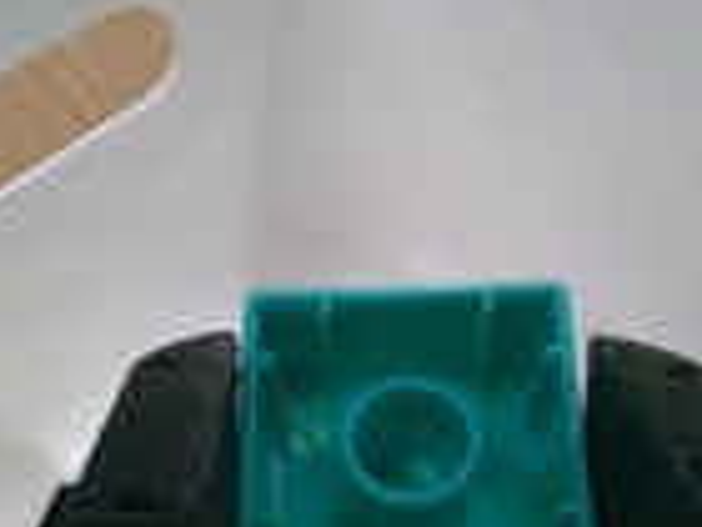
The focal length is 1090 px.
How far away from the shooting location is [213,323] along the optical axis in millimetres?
313

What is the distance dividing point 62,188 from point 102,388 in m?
0.06

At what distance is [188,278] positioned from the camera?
29.8 cm

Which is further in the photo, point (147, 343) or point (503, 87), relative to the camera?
point (147, 343)

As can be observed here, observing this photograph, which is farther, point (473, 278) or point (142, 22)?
point (142, 22)

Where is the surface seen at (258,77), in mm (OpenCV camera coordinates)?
(-23, -45, 278)

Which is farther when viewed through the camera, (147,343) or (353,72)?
(147,343)

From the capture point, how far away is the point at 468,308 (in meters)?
0.10

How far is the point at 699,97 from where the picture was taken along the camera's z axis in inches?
8.10

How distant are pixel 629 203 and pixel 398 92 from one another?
0.222ft

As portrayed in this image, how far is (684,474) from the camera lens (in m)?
0.08

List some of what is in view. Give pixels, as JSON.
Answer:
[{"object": "teal block", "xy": [408, 459]}]

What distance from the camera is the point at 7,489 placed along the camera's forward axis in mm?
280

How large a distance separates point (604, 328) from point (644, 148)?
0.06 meters

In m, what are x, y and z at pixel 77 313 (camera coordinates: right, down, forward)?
(-0.070, 0.013, 0.277)

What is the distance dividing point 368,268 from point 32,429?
0.343 feet

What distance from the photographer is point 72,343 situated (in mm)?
281

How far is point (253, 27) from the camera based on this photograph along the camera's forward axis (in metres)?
0.27
